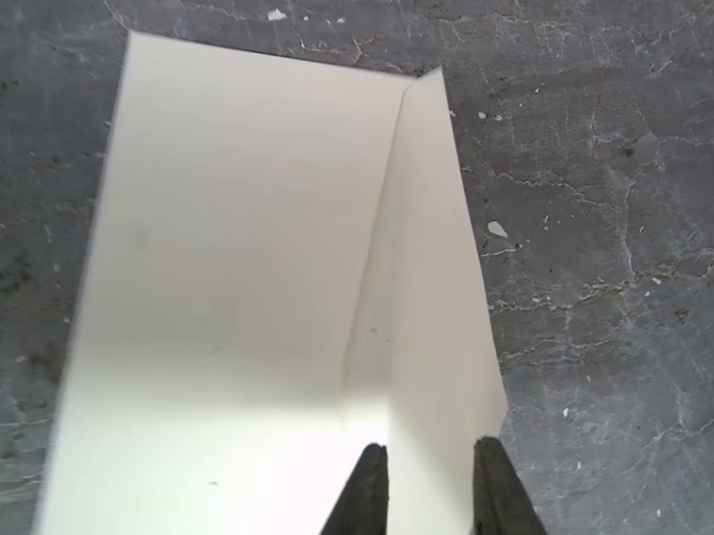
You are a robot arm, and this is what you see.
**Question:** What's the distance between point (645, 357) and point (157, 348)?
A: 11.7 centimetres
B: 19.2 centimetres
**Answer:** B

**Question:** How far into the scene is point (447, 137), counting from the camera?
A: 30.3 centimetres
B: 16.9 centimetres
C: 98.1 centimetres
D: 54.6 centimetres
**Answer:** B

**Question:** Quick one: depth of point (366, 96)?
A: 17.0 centimetres
B: 8.1 centimetres
**Answer:** A

**Question:** Tell me how far it is between point (698, 136) and point (453, 237).
A: 6.4 centimetres
B: 12.8 centimetres
**Answer:** B

**Question:** Please report the distance between the lens and point (645, 357).
A: 9.4 centimetres
B: 5.4 centimetres
C: 16.2 centimetres
**Answer:** C

